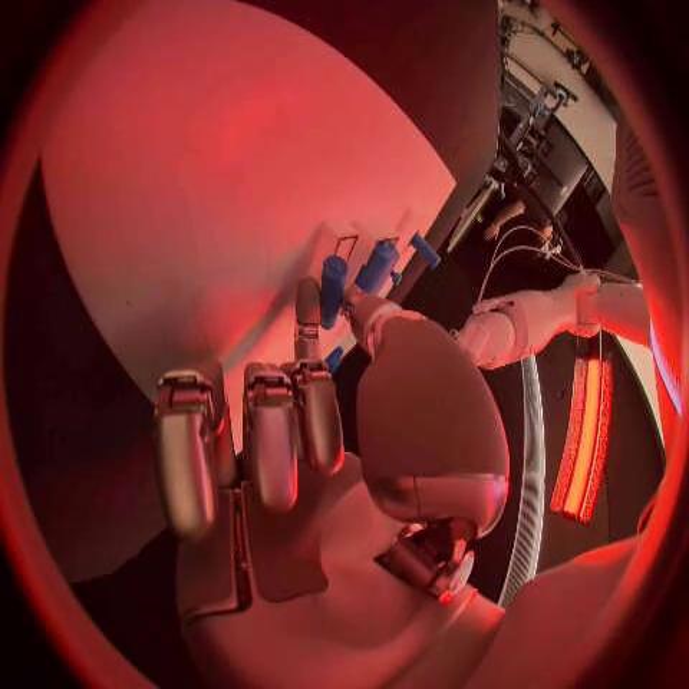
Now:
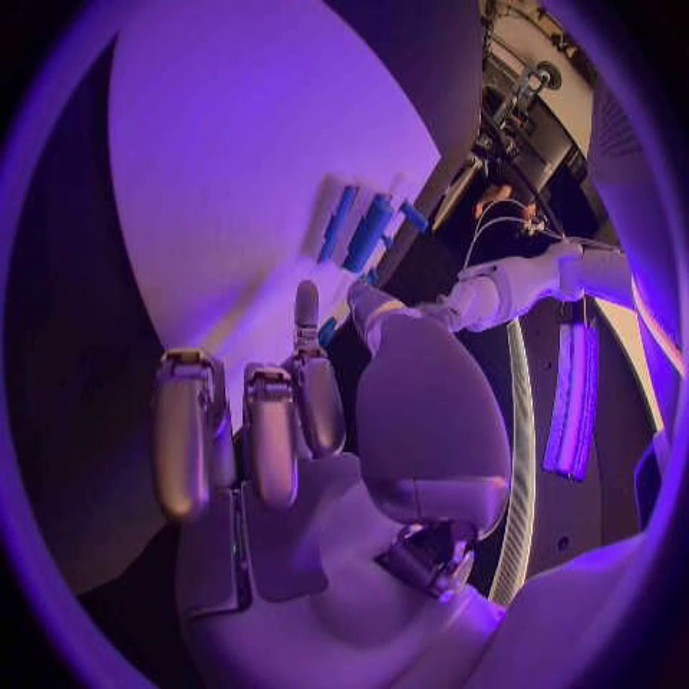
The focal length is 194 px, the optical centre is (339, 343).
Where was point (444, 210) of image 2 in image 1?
[460, 231]
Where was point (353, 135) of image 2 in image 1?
[350, 175]
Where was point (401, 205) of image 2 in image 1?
[411, 240]
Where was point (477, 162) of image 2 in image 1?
[493, 184]
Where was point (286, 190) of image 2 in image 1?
[271, 245]
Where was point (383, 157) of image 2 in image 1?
[389, 193]
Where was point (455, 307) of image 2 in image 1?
[469, 344]
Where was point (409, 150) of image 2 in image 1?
[420, 182]
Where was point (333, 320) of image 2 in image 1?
[339, 350]
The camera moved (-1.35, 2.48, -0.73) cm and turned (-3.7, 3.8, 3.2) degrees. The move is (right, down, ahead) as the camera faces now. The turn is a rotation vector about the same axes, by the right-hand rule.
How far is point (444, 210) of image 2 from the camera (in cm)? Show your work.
Same point in image 1: (460, 231)
Lens distortion: too large to triangulate
Depth by eye ≈ 132.3 cm
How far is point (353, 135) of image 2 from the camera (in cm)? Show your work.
Same point in image 1: (350, 175)
Lens distortion: too large to triangulate
Depth by eye ≈ 9.8 cm
